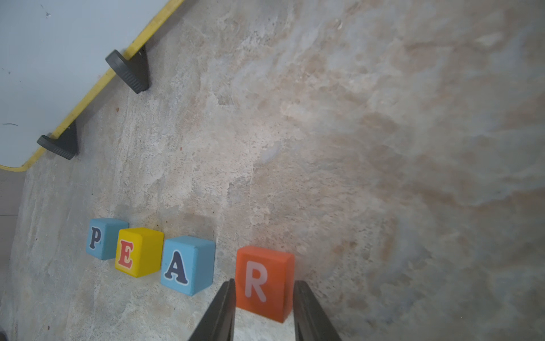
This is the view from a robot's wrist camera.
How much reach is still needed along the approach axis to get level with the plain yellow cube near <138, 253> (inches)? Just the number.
2

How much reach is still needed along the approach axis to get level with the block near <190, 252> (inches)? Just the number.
1

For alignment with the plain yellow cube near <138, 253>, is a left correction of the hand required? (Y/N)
Y

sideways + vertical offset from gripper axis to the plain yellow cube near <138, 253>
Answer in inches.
4 left, 1 down

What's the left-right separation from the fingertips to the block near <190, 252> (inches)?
2 left

